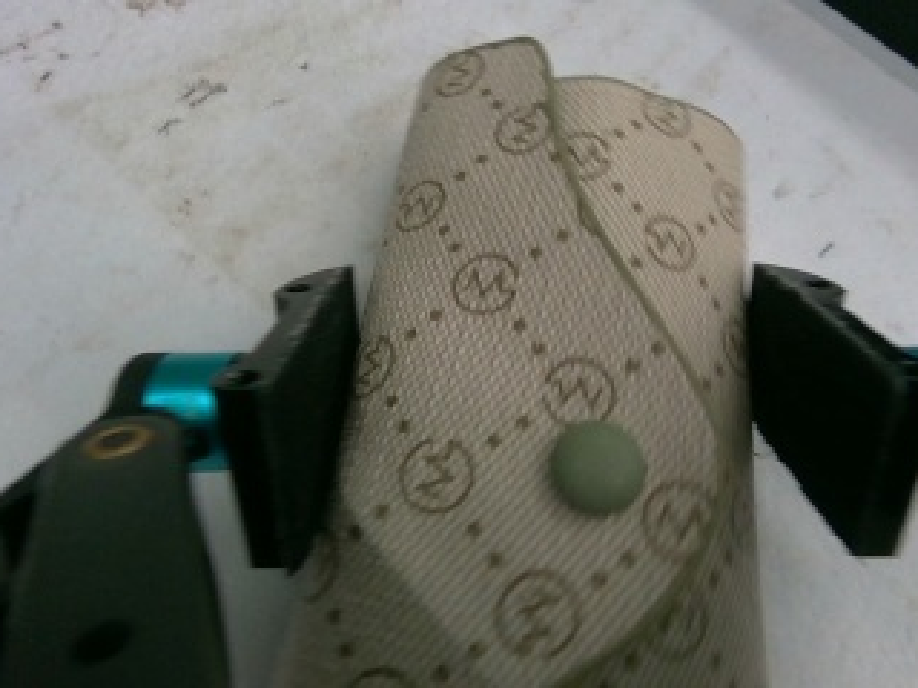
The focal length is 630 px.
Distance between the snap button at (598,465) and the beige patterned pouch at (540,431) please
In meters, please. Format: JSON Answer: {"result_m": 0.008}
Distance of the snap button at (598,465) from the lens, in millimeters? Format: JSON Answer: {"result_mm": 72}
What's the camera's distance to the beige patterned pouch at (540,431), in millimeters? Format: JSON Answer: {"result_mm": 75}
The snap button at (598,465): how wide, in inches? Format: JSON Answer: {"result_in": 0.4}
